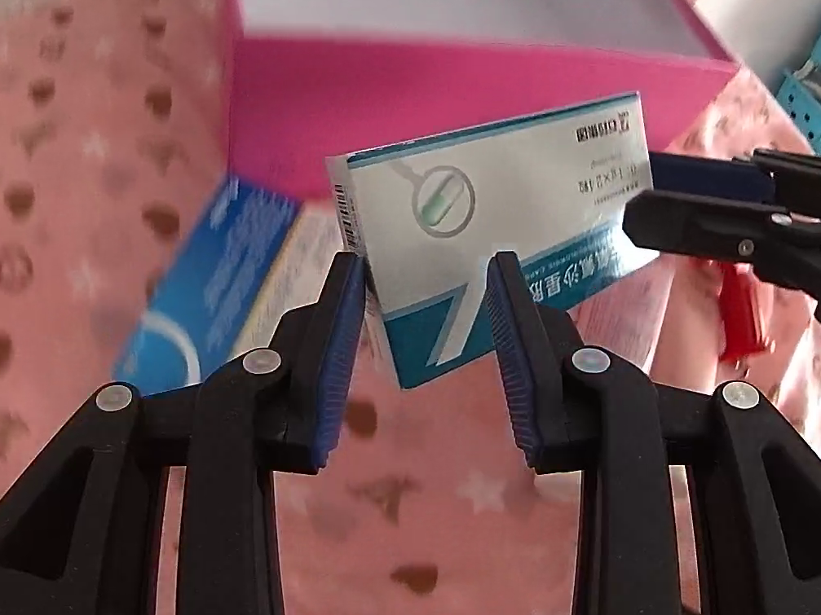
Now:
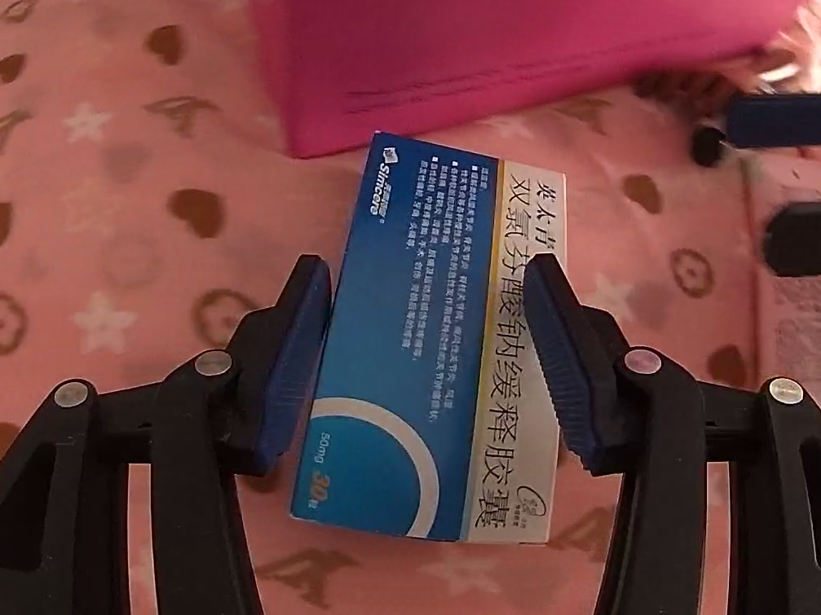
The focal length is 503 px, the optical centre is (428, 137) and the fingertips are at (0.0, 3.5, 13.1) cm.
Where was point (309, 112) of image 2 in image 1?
[244, 177]
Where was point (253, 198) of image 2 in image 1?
[199, 221]
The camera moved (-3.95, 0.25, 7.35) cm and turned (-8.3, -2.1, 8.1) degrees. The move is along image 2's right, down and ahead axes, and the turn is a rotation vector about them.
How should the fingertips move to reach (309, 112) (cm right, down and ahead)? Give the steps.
Same point in image 1: (244, 177)
Lens distortion: too large to triangulate
Estimated depth ~ 14.4 cm
Right of the camera = (x - centre x) * depth / focal length = (309 - 428) * 14.4 / 503 = -3.4 cm
Down from the camera = (y - centre y) * depth / focal length = (112 - 137) * 14.4 / 503 = -0.7 cm
From the fingertips = (right, down, depth) - fingertips = (-3.4, -0.7, 14.4) - (0.0, 3.5, 13.1) = (-3.4, -4.2, 1.3) cm
Would closing now pinch that exact spot? no
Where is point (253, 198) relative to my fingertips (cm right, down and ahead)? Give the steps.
Same point in image 1: (199, 221)
Lens distortion: too large to triangulate
Estimated depth ~ 15.4 cm
Right of the camera ~ -5.6 cm
Down from the camera ~ 1.9 cm
From the fingertips = (right, down, depth) - fingertips = (-5.6, 1.9, 15.4) - (0.0, 3.5, 13.1) = (-5.6, -1.6, 2.3) cm
Would closing now pinch that exact spot? no
